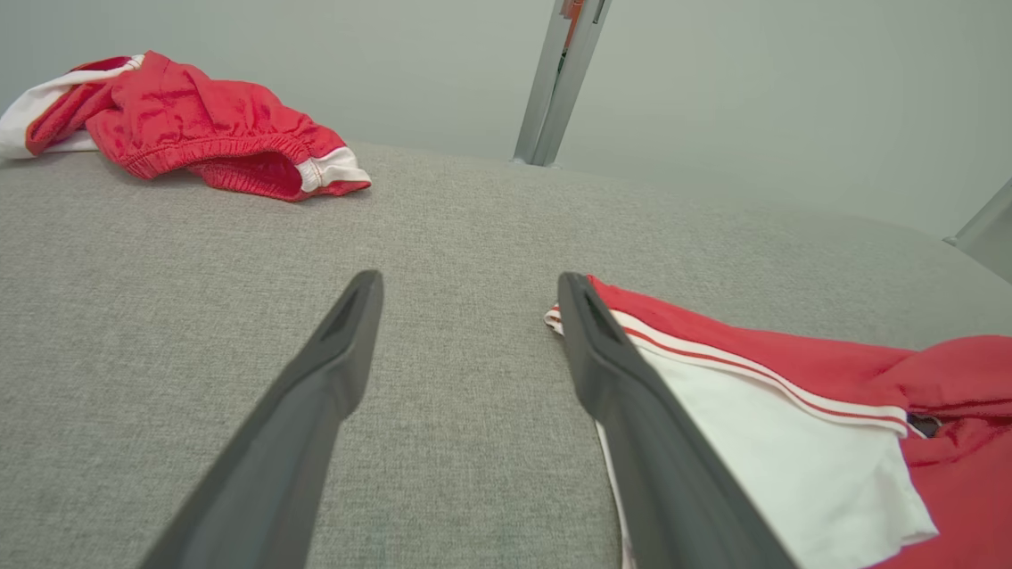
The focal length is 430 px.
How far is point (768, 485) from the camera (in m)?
0.19
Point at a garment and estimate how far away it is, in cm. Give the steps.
Location: (169, 119)
Edges: (22, 95), (345, 145)
Apparent span = sqrt((345 - 22)**2 + (145 - 95)**2) = 327 px
True span ~ 24.6 cm
Distance = focal length * true span / apparent span = 430 * 24.6 / 327 = 32.3 cm
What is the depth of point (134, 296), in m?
0.22
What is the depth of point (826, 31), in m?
0.63
